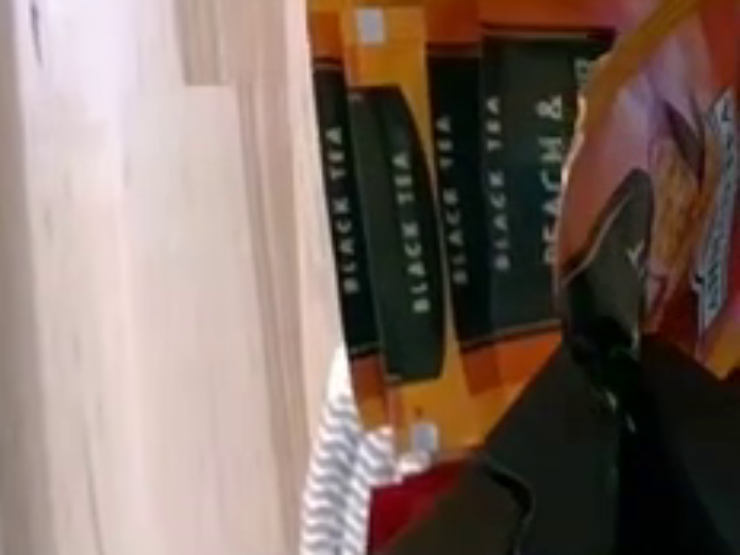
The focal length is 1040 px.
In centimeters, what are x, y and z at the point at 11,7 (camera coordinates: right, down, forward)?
(-8.5, -6.5, 26.1)

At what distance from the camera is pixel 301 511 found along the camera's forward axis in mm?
248

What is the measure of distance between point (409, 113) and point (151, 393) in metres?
0.137

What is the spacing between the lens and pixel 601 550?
0.207ft

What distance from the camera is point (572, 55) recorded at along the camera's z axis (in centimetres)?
14.1

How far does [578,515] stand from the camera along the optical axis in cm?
6.7

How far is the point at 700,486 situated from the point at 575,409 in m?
0.015

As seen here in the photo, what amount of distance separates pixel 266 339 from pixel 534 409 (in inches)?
6.45

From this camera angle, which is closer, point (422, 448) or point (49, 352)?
point (422, 448)

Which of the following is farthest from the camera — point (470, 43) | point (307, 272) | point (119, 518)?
point (119, 518)

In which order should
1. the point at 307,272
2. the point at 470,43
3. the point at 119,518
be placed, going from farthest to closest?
1. the point at 119,518
2. the point at 307,272
3. the point at 470,43

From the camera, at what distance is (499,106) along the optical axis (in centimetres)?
14.3

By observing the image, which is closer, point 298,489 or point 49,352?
point 298,489

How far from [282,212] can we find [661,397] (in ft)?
0.527

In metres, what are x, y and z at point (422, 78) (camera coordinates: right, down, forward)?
(0.008, -0.028, 0.145)

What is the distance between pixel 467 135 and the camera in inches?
5.69

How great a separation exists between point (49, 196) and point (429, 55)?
14.7 cm

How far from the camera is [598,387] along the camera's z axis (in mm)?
90

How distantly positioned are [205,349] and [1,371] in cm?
5.9

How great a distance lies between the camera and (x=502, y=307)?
147 mm

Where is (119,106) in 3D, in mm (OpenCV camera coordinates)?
(-57, -40, 252)

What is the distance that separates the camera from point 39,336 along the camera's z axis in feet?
0.889
